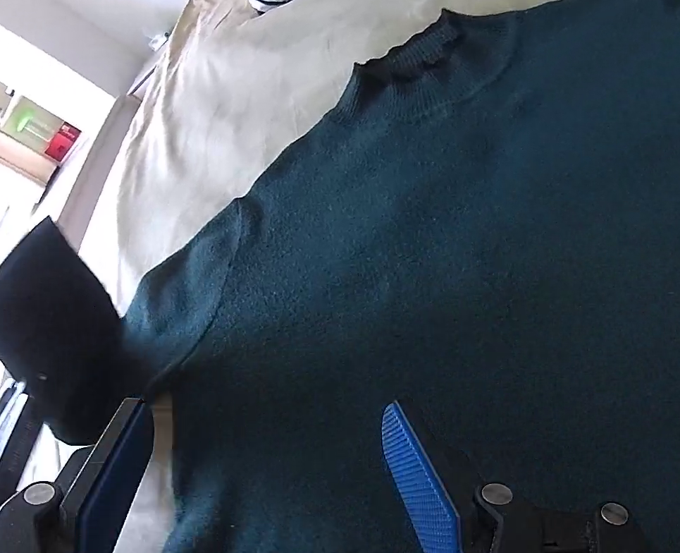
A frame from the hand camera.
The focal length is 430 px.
Query: How far away from the viewer does the point at <31, 93> sit? No need to be exact. Tell me briefly.
Result: Roughly 176 centimeters.
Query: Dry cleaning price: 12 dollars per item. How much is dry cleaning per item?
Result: 12 dollars
Query: distance from camera to the dark teal sweater at pixel <526, 235>? No need to be exact. Tell me briefly.
Result: About 22 centimeters from the camera.
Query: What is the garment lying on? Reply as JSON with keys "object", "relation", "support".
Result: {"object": "sweater", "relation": "on", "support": "beige cloth"}
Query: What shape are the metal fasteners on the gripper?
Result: Round
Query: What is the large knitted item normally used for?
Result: Wearing to keep warm
